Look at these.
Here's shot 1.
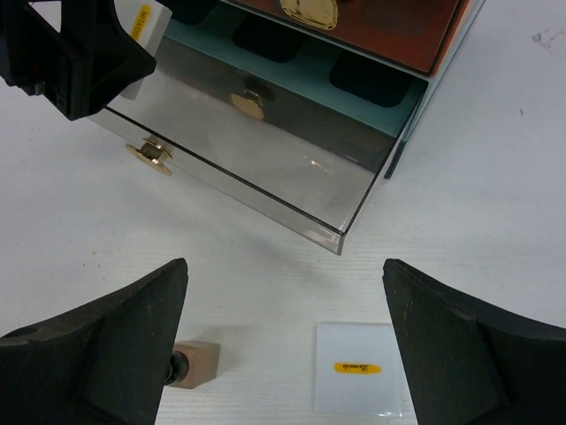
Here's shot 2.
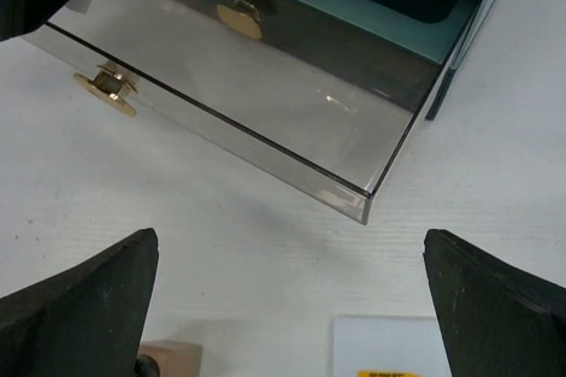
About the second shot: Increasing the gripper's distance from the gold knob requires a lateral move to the right.
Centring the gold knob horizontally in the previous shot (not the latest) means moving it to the right.
